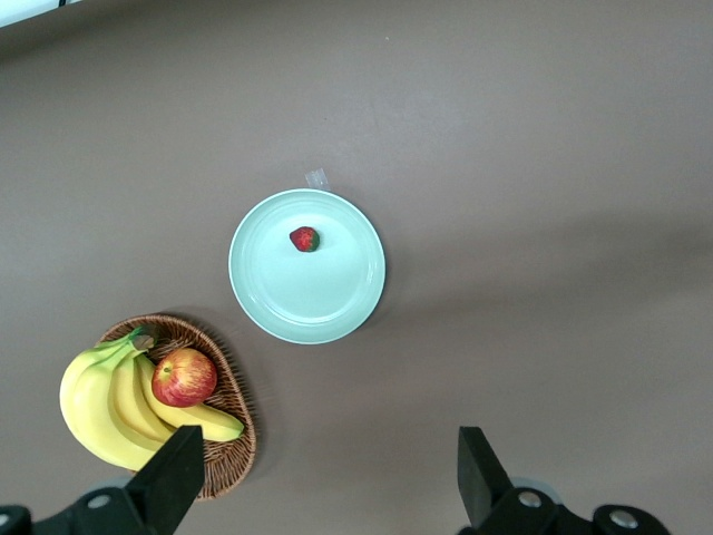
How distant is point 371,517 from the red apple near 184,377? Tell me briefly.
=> The distance is about 344 mm.
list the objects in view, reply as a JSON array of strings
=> ["plate", "strawberry", "wicker basket", "bananas", "apple", "clear piece of tape", "black gripper fingers"]
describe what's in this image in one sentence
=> A gripper's two black fingers reach in over a grey surface that holds a light teal plate with a strawberry on it and a wicker basket of bananas and an apple.
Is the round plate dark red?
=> No, the plate is light teal.
